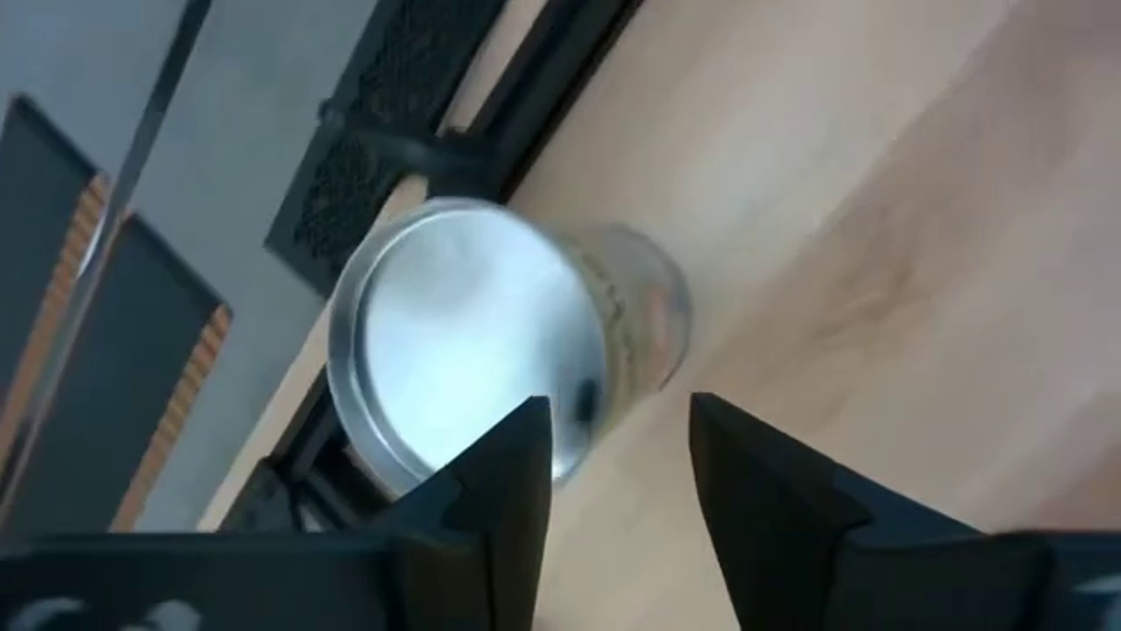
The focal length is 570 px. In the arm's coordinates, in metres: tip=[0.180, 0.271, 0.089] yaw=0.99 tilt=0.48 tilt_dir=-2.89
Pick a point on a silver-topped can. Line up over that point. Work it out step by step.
Silver-topped can: at (496, 309)
Spot straight below the gripper: (703, 362)
Error right in the image ~ -0.035 m
Error up in the image ~ 0.021 m
Image right, in the arm's axes = (cos(yaw), sin(yaw)) = (cos(0.99), sin(0.99)) = (0.549, 0.836)
Image up, in the arm's axes = (-sin(yaw), cos(yaw)) = (-0.836, 0.549)
Move = error right * image right + error up * image up = -0.035 * (0.549, 0.836) + 0.021 * (-0.836, 0.549) = (-0.037, -0.018) m
New position = tip + move = (0.180, 0.271) + (-0.037, -0.018) = (0.143, 0.253) m
Length of the move = sqrt((-0.037)**2 + (-0.018)**2) = 0.041 m
Already lined up (within 0.02 m)? 0.041 >= 0.02, so no
